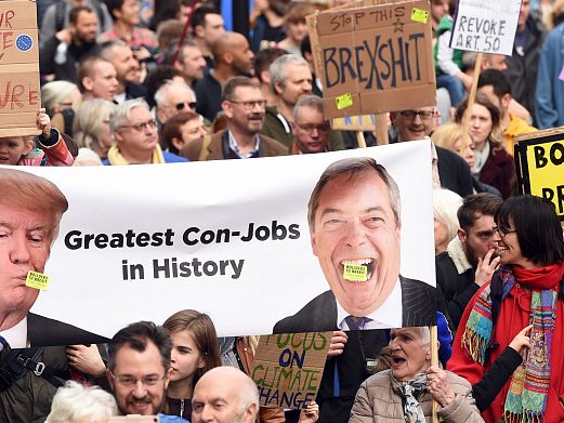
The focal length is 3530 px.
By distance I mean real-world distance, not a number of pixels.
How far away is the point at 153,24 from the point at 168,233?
23.9 meters

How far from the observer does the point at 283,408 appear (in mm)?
17296

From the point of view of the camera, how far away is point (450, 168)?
76.2 feet

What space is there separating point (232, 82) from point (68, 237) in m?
8.21

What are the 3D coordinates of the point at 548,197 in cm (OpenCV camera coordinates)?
(145, -8, 1917)

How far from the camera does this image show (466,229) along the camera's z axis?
1945 centimetres

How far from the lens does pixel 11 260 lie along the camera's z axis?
15.5m

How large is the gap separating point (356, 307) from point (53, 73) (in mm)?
17712

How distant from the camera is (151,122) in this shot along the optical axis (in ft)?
71.9

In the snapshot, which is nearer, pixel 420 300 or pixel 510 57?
pixel 420 300

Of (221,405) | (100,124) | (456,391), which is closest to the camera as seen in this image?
(221,405)

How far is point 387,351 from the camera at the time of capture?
16551mm

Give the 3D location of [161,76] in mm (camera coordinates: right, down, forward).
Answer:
(-943, -1062, 27697)

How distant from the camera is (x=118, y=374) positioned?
14.4 meters

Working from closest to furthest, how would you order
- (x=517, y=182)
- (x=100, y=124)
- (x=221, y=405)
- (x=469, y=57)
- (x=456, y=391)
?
(x=221, y=405)
(x=456, y=391)
(x=517, y=182)
(x=100, y=124)
(x=469, y=57)

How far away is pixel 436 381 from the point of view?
16084 millimetres

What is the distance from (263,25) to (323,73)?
14246 mm

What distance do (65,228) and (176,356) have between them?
87 cm

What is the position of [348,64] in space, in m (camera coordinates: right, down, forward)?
(0.39, -0.87, 20.93)

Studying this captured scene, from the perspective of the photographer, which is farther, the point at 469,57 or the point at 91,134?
the point at 469,57

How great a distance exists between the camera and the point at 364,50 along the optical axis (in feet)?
68.3

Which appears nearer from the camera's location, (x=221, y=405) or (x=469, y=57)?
(x=221, y=405)

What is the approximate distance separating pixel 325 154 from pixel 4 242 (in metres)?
1.53
